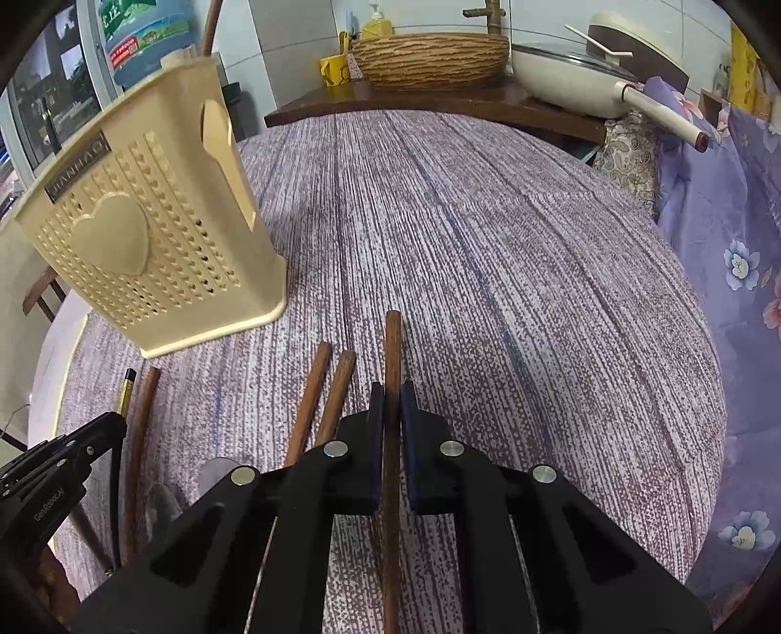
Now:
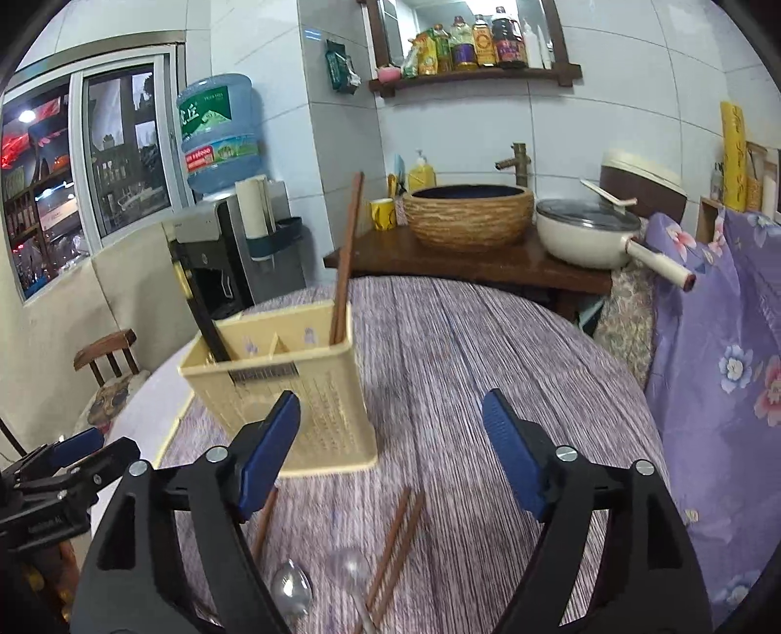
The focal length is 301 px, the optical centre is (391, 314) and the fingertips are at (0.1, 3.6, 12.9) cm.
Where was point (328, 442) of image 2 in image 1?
[196, 281]
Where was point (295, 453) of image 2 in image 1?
[161, 309]
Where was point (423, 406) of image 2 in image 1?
[359, 225]
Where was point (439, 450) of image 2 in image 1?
[381, 284]
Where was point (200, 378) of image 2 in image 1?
[25, 216]
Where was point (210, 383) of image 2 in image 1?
[35, 219]
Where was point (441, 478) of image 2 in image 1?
[382, 327]
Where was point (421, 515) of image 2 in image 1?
[349, 391]
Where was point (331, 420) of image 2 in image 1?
[182, 233]
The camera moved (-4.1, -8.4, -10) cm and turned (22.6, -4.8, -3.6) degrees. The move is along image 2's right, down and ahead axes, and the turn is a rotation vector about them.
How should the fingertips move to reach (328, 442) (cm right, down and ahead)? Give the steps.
In image 1: (196, 281)
Lens distortion: too large to triangulate
Depth: about 24.4 cm
Right of the camera: about -5.6 cm
Down from the camera: about 11.3 cm
Offset = (right, down, depth) - fingertips = (-5.6, 11.3, 24.4) - (0.1, 3.6, 12.9) = (-5.7, 7.7, 11.5) cm
Between the fingers? no
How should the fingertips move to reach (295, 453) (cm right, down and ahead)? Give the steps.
In image 1: (161, 309)
Lens distortion: too large to triangulate
Depth: about 24.9 cm
Right of the camera: about -9.0 cm
Down from the camera: about 13.0 cm
Offset = (right, down, depth) - fingertips = (-9.0, 13.0, 24.9) - (0.1, 3.6, 12.9) = (-9.1, 9.4, 12.0) cm
Between the fingers? no
